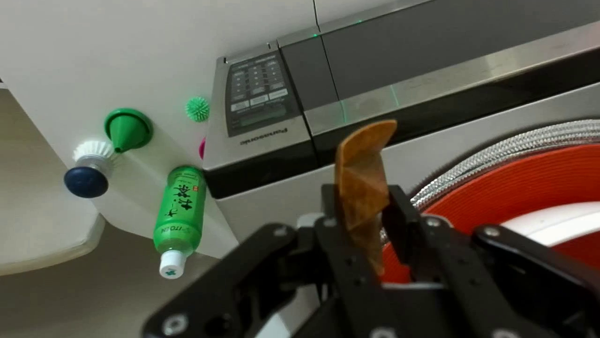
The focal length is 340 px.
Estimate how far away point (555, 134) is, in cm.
28.0
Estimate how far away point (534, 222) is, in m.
0.289
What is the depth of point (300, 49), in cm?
42.3
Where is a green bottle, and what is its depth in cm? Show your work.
Position in the image: (178, 229)
Endpoints: (157, 217), (202, 228)
Span in pixels = √((202 − 157)² + (228 − 217)²) = 46 px
Actual span ≈ 6.7 cm
Distance = focal length × actual span / span in pixels = 340 × 6.7 / 46 = 49.5 cm
